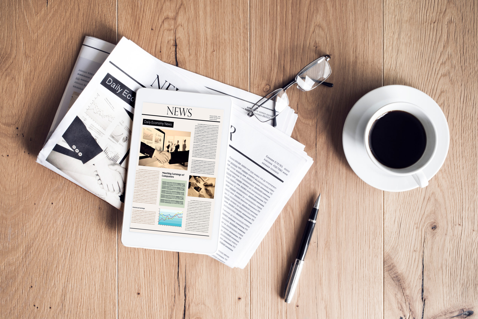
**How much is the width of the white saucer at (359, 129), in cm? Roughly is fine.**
Roughly 13 cm.

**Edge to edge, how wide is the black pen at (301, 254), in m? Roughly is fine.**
I'd say 0.01 m.

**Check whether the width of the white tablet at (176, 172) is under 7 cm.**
no

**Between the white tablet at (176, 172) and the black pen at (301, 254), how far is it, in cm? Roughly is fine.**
Just about 20 cm.

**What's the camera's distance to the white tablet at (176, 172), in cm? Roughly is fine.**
Close to 42 cm.

